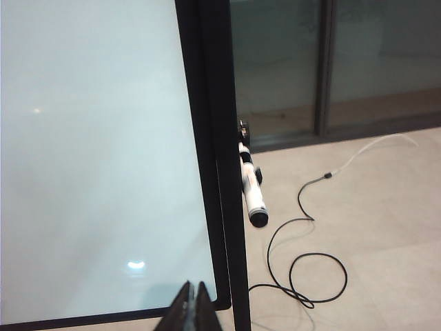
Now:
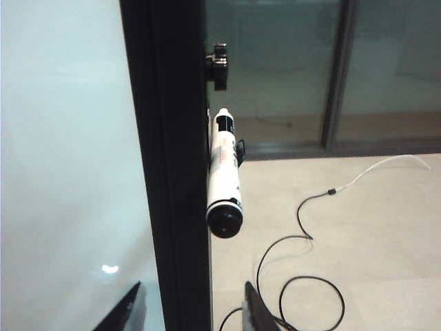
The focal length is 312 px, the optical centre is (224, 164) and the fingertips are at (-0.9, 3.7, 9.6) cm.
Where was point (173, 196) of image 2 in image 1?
[223, 207]
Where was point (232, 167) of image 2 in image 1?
[257, 187]
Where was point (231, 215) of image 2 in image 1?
[263, 216]
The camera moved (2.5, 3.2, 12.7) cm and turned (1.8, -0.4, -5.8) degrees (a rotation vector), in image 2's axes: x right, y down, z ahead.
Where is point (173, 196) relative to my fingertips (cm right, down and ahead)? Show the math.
Match in image 1: (223, 207)
Lens distortion: small
Without the rotation = (223, 207) rotated by (-1.8, 0.4, 5.8) degrees = (220, 217)
Shift in x = 220 − 173 = 47 px
Pixels from centre = 220 − 224 = -4 px
Depth = (focal length × move right − pixels from centre × move ahead) ÷ shift = (312 × 2.5 − (-4) × 12.7) ÷ 47 = (780 − (-50.8)) ÷ 47 = 830.8 ÷ 47 = 17.7 cm
Right of the camera = (x − centre x) × depth ÷ focal length = (173 − 224) × 17.7 ÷ 312 = -2.9 cm
Down from the camera = (y − centre y) × depth ÷ focal length = (196 − 164) × 17.7 ÷ 312 = 1.8 cm
From the fingertips = (right, down, depth) − fingertips = (-2.9, 1.8, 17.7) − (-0.9, 3.7, 9.6) = (-2.0, -1.9, 8.1) cm
Is that point where the fingertips would close? no
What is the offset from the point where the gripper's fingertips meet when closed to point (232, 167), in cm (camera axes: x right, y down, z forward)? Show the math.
Match in image 1: (257, 187)
Lens distortion: small
Without the rotation = (257, 187) rotated by (-1.8, 0.4, 5.8) degrees = (256, 200)
Shift in y = 200 − 167 = 33 px
Pixels from centre = 200 − 164 = 36 px
Depth = (focal length × move down − pixels from centre × move ahead) ÷ shift = (312 × 3.2 − 36 × 12.7) ÷ 33 = (998.4 − 457.2) ÷ 33 = 541.2 ÷ 33 = 16.4 cm
Right of the camera = (x − centre x) × depth ÷ focal length = (232 − 224) × 16.4 ÷ 312 = 0.4 cm
Down from the camera = (y − centre y) × depth ÷ focal length = (167 − 164) × 16.4 ÷ 312 = 0.2 cm
From the fingertips = (right, down, depth) − fingertips = (0.4, 0.2, 16.4) − (-0.9, 3.7, 9.6) = (1.3, -3.5, 6.8) cm
Is that point where the fingertips would close? no
